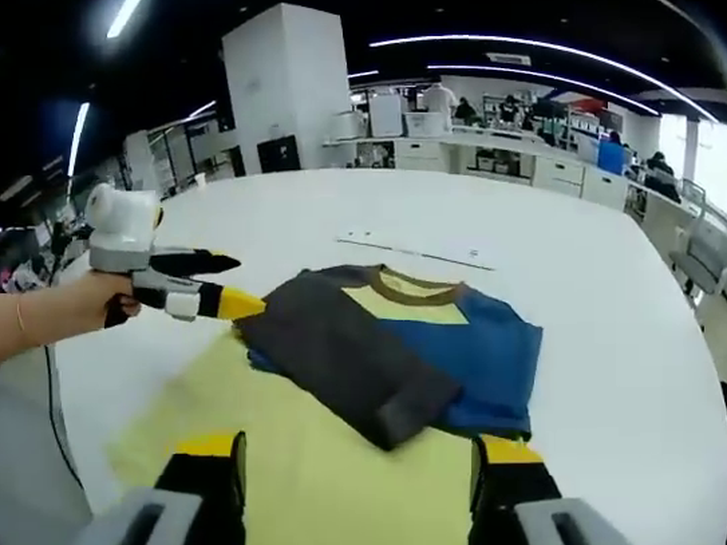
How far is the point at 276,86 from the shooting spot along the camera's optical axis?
90.76 inches

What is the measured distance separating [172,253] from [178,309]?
81 millimetres

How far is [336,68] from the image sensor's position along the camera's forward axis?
8.735ft

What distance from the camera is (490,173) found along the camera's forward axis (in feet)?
12.441

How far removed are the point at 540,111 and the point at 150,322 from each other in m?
5.929

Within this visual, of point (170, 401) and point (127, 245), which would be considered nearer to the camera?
point (127, 245)

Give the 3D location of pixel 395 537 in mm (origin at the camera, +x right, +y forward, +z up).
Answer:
(24, 124, -173)

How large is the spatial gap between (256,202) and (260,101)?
2.415 m

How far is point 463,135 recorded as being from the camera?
242.3 centimetres

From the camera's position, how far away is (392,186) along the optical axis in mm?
776

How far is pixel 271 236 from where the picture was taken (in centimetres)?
57.8

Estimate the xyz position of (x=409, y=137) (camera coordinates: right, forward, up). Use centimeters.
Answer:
(38.5, 216.2, 114.4)

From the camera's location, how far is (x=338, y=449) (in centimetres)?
18.9

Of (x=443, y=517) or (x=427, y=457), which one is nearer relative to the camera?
(x=443, y=517)

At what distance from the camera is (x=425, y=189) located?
29.20 inches

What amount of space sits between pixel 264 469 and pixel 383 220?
19.48 inches

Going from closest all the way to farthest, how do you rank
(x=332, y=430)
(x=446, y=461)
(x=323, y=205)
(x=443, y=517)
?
(x=443, y=517)
(x=446, y=461)
(x=332, y=430)
(x=323, y=205)
